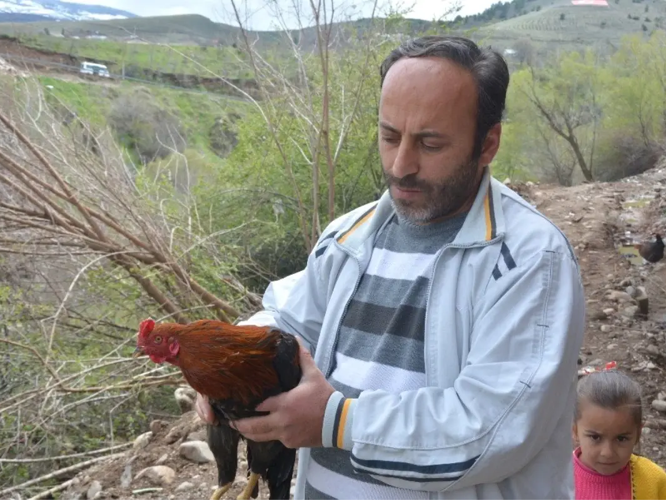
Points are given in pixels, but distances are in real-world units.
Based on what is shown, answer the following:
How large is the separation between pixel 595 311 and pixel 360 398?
15.5 ft

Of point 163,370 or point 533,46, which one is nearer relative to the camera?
point 163,370

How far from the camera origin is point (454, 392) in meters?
1.20

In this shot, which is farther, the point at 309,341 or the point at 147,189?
the point at 147,189

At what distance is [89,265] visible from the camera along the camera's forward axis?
13.0 ft

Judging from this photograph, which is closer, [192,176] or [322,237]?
[322,237]

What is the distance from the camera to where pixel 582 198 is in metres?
11.2

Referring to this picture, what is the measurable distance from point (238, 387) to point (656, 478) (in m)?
1.65

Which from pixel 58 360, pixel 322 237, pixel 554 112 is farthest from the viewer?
pixel 554 112

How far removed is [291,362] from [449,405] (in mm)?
633

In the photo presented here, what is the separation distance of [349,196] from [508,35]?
40.3 ft

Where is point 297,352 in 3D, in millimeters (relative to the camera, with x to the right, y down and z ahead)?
(-105, 303, 1702)

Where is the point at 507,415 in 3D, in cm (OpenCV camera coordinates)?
(34, 32, 112)

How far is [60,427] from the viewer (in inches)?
171

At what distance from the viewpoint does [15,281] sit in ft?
15.4

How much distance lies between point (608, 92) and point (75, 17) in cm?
1533

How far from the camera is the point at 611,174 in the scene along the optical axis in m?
17.2

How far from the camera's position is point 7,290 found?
4.30m

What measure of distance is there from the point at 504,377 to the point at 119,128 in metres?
8.97

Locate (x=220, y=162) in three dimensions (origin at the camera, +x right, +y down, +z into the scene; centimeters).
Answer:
(-167, -130, 860)

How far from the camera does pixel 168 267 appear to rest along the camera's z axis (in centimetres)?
469

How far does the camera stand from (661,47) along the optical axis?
1662cm

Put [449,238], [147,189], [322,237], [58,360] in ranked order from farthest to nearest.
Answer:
1. [147,189]
2. [58,360]
3. [322,237]
4. [449,238]
